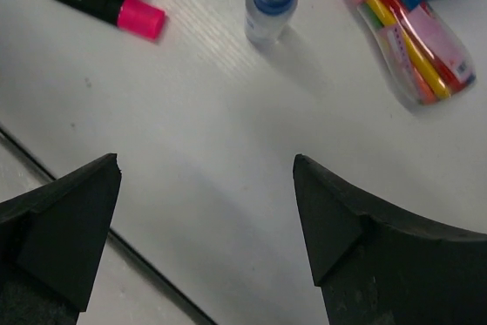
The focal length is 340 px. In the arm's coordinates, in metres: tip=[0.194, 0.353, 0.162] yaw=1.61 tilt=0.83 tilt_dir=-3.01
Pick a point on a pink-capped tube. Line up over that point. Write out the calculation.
Pink-capped tube: pixel (398, 26)
Where the gripper would land: (228, 134)
Offset right in the image ≈ 0.122 m
Offset up in the image ≈ 0.081 m
Image right, in the arm's axes = (cos(yaw), sin(yaw)) = (cos(1.61), sin(1.61)) = (-0.039, 0.999)
Image up, in the arm's axes = (-sin(yaw), cos(yaw)) = (-0.999, -0.039)
Move = offset right * image right + offset up * image up = 0.122 * (-0.039, 0.999) + 0.081 * (-0.999, -0.039) = (-0.086, 0.119) m
Goal = tip + move = (0.194, 0.353) + (-0.086, 0.119) = (0.108, 0.472) m
Length of the move = sqrt((-0.086)^2 + 0.119^2) = 0.147 m
Lined up already (within 0.02 m)? 0.147 >= 0.02, so no
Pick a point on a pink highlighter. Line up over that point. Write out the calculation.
Pink highlighter: pixel (104, 3)
Where the gripper would land: (228, 134)
Offset right in the image ≈ -0.099 m
Offset up in the image ≈ 0.106 m
Image right, in the arm's axes = (cos(yaw), sin(yaw)) = (cos(1.61), sin(1.61)) = (-0.039, 0.999)
Image up, in the arm's axes = (-sin(yaw), cos(yaw)) = (-0.999, -0.039)
Move = offset right * image right + offset up * image up = -0.099 * (-0.039, 0.999) + 0.106 * (-0.999, -0.039) = (-0.102, -0.103) m
Goal = tip + move = (0.194, 0.353) + (-0.102, -0.103) = (0.092, 0.250) m
Length of the move = sqrt((-0.102)^2 + (-0.103)^2) = 0.145 m
Lined up already (within 0.02 m)? 0.145 >= 0.02, so no
